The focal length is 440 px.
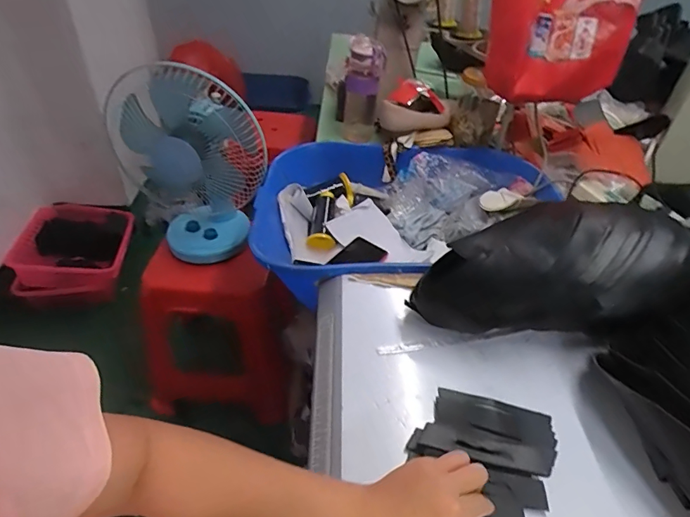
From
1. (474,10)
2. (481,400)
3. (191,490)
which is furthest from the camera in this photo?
(474,10)

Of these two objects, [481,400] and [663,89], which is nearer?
[481,400]

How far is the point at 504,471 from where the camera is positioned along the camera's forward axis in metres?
0.454

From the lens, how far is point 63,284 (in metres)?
1.458

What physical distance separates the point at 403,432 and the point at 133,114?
74.3 centimetres

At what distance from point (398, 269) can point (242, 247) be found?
53.4 centimetres

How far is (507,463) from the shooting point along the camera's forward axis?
0.457 metres

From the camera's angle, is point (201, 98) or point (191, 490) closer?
point (191, 490)

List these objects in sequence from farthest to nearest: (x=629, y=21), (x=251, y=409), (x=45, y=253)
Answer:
(x=45, y=253) > (x=251, y=409) > (x=629, y=21)

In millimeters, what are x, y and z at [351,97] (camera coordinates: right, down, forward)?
(15, -378, 1047)

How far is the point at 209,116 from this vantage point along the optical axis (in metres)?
0.891

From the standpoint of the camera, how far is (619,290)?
1.735 feet

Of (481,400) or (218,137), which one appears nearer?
(481,400)

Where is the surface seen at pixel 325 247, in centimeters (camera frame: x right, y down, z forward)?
(-4.2, -2.4, 95.3)

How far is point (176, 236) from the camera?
1.135m

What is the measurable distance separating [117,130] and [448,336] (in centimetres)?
75.4

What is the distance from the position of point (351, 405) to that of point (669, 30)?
2.184 metres

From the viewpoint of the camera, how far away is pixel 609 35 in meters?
0.817

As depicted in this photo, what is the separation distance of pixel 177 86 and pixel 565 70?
0.732 m

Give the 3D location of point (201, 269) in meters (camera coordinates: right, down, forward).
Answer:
(-0.355, 0.028, 1.092)

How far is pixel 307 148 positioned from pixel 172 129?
0.955 feet

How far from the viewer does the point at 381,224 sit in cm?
95.5

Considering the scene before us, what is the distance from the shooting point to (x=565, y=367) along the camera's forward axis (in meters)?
0.579
